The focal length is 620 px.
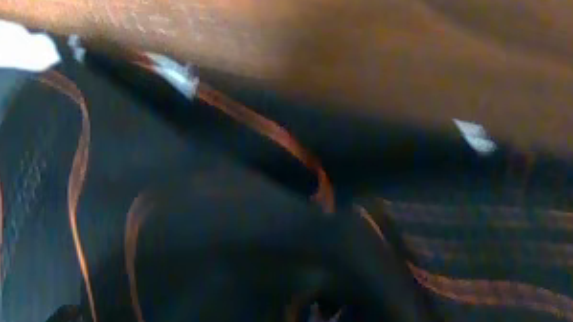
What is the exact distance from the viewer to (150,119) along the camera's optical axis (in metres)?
0.120

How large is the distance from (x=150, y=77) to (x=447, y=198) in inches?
2.51

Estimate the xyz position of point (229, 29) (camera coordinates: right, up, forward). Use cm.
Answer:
(-1.2, 2.7, 12.5)

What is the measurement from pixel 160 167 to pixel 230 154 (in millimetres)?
14

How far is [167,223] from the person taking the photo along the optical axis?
0.379 ft

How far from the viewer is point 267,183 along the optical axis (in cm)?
12.0

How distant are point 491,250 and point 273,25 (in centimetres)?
6.1

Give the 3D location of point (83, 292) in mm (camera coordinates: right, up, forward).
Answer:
(-37, -24, 112)

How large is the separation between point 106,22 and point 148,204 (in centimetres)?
4.0

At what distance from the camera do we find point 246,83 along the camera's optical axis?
0.126 m

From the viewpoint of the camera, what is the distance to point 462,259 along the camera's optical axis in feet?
0.418

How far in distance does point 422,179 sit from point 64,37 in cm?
7.9

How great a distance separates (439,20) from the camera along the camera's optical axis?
125 mm

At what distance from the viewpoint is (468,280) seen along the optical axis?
0.418 feet

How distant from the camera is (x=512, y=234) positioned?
12.7cm

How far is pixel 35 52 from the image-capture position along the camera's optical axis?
0.123m

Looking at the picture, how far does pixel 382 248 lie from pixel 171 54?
0.185ft

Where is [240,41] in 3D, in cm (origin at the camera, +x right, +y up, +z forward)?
(-1.0, 2.4, 12.5)
